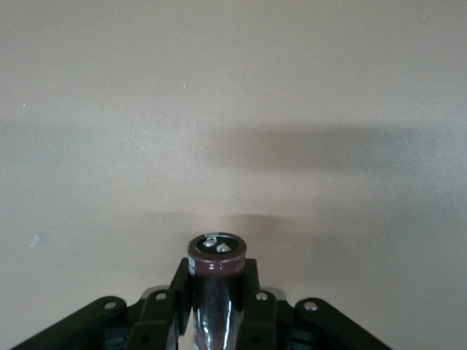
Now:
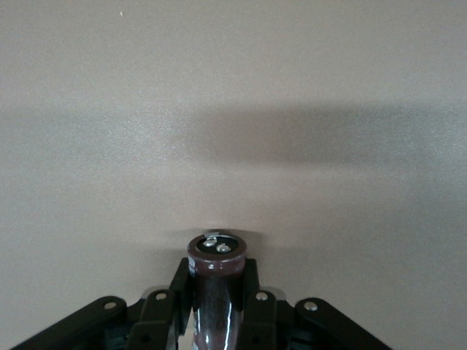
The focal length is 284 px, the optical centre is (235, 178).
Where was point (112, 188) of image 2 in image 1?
[170, 217]
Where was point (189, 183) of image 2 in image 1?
[230, 215]
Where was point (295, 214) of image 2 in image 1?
[311, 241]
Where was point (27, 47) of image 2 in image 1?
[112, 110]
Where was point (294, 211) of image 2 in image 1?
[311, 239]
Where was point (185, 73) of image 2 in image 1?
[231, 133]
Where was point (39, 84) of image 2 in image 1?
[118, 137]
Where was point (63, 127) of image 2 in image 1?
[134, 170]
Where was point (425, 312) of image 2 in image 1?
[413, 321]
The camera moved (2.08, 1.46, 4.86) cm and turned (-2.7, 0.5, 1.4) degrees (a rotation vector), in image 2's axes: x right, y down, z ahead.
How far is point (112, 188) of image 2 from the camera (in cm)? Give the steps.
Match in image 1: (170, 217)
Lens distortion: small
Without the rotation = (170, 217) rotated by (2.7, -0.5, -1.4) degrees = (169, 205)
Disparity in x = 169 - 112 = 57 px
Pixels from centre = 169 - 235 = -66 px
Depth = (focal length · move right - pixels from centre · move ahead) / disparity = (284 · 2.08 - (-66) · 4.86) / 57 = (590.72 - (-320.76)) / 57 = 911.48 / 57 = 16.0 cm
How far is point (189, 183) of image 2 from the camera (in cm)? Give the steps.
Match in image 1: (230, 215)
Lens distortion: small
Without the rotation = (230, 215) rotated by (2.7, -0.5, -1.4) degrees = (228, 202)
Disparity in x = 228 - 189 = 39 px
Pixels from centre = 228 - 235 = -7 px
Depth = (focal length · move right - pixels from centre · move ahead) / disparity = (284 · 2.08 - (-7) · 4.86) / 39 = (590.72 - (-34.02)) / 39 = 624.74 / 39 = 16.0 cm
